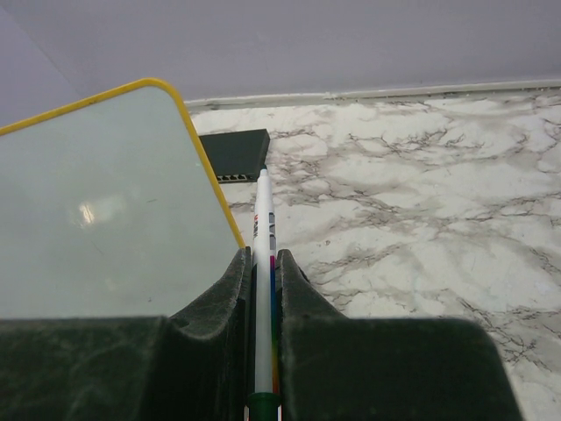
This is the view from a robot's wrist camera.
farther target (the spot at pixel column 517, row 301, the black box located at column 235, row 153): black box located at column 235, row 153
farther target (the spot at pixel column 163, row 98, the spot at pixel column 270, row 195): spot at pixel column 163, row 98
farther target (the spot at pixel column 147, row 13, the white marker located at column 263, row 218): spot at pixel column 147, row 13
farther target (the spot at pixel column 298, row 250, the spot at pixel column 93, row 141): spot at pixel column 298, row 250
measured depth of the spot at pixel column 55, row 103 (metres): 0.80
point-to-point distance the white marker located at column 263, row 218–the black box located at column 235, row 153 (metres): 0.44
